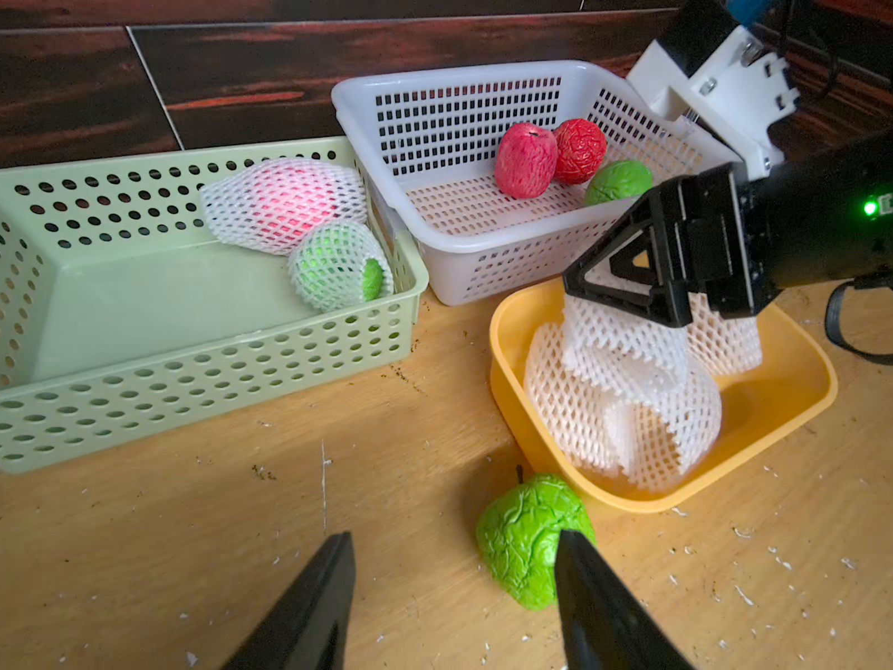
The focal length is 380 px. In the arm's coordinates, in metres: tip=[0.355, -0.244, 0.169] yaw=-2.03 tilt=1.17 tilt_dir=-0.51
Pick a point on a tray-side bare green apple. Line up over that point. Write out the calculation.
Tray-side bare green apple: pixel (520, 527)
Going straight down, the gripper lands at: (416, 622)
Gap right in the image ≈ 0.048 m
Gap up in the image ≈ 0.033 m
Image right, in the arm's axes = (cos(yaw), sin(yaw)) = (cos(-2.03), sin(-2.03)) = (-0.443, -0.896)
Image up, in the arm's axes = (-sin(yaw), cos(yaw)) = (0.896, -0.443)
Move = gap right * image right + gap up * image up = 0.048 * (-0.443, -0.896) + 0.033 * (0.896, -0.443) = (0.008, -0.058) m
Target = tip + move = (0.355, -0.244) + (0.008, -0.058) = (0.363, -0.302) m
Distance to move = sqrt(0.008^2 + (-0.058)^2) = 0.059 m
Lined up already (within 0.02 m)? 0.059 >= 0.02, so no
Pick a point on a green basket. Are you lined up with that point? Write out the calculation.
Green basket: pixel (131, 400)
Going straight down, the gripper lands at: (416, 622)
Gap right in the image ≈ -0.177 m
Gap up in the image ≈ 0.096 m
Image right, in the arm's axes = (cos(yaw), sin(yaw)) = (cos(-2.03), sin(-2.03)) = (-0.443, -0.896)
Image up, in the arm's axes = (-sin(yaw), cos(yaw)) = (0.896, -0.443)
Move = gap right * image right + gap up * image up = -0.177 * (-0.443, -0.896) + 0.096 * (0.896, -0.443) = (0.164, 0.116) m
Target = tip + move = (0.355, -0.244) + (0.164, 0.116) = (0.519, -0.128) m
Distance to move = sqrt(0.164^2 + 0.116^2) = 0.201 m
Lined up (within 0.02 m)? 0.201 >= 0.02, so no
